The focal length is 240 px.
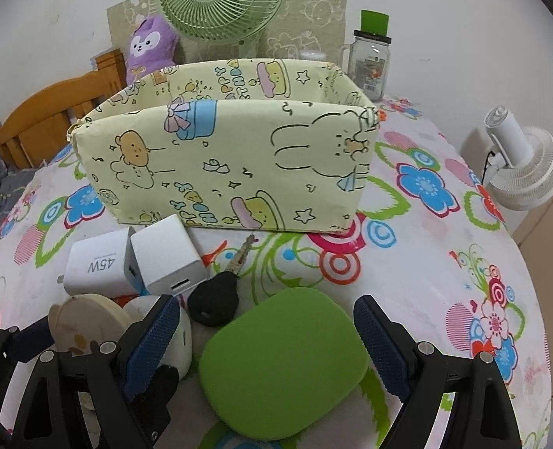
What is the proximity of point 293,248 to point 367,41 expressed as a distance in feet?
1.327

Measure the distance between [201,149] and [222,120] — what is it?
22 millimetres

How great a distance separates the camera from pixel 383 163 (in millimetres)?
246

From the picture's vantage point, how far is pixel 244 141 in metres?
0.116

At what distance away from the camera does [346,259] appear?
0.163 meters

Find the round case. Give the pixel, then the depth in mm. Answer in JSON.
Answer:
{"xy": [81, 323], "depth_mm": 86}

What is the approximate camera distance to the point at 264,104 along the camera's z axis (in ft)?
0.338

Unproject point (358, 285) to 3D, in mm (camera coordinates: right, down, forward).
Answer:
(55, 40, 150)

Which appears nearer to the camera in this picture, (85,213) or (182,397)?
(182,397)

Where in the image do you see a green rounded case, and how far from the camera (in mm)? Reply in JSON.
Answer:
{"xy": [283, 362], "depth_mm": 110}

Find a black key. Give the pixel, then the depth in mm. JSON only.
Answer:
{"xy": [215, 300], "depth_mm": 137}

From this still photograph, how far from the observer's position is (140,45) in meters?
0.356

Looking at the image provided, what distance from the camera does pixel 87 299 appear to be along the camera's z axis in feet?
0.295

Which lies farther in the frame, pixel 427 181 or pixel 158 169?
pixel 427 181

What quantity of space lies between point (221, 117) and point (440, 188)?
243 millimetres

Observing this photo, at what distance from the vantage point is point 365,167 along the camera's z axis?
0.127 metres

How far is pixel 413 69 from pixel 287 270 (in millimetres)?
614

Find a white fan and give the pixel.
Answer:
(520, 169)

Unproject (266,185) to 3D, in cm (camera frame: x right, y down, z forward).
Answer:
(-0.6, -2.2, 13.7)

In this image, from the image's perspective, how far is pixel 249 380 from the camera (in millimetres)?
103

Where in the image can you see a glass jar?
(371, 59)

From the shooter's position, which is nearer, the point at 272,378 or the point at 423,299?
the point at 272,378

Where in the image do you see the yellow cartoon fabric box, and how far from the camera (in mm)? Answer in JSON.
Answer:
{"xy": [228, 160], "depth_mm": 125}
